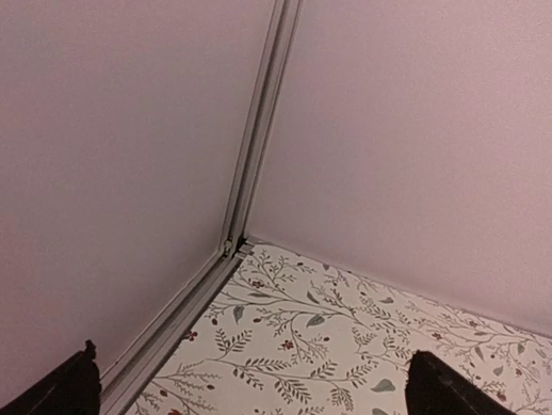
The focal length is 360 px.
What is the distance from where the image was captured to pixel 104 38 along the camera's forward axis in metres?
0.18

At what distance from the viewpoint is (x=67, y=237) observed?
0.21 meters

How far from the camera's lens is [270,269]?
510 mm

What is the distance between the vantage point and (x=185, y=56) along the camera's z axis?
283 millimetres

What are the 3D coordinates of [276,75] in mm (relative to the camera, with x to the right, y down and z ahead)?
(2, -189, 497)

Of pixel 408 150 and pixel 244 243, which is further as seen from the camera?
pixel 244 243

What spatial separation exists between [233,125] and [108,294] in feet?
0.92

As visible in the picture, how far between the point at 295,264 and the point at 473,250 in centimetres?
28.3

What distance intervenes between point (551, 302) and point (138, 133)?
67.6cm

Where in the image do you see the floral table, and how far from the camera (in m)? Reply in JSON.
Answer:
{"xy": [341, 357], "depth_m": 0.384}

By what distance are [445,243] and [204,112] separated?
1.332ft

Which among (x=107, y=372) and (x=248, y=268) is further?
(x=248, y=268)

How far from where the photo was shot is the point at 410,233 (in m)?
0.54

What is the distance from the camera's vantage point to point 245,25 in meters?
0.38

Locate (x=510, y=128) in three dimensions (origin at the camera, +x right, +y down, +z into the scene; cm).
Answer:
(34.0, -10.9, 44.2)

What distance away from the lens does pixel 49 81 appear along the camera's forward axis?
15.4 cm

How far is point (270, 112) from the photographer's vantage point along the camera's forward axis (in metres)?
0.52
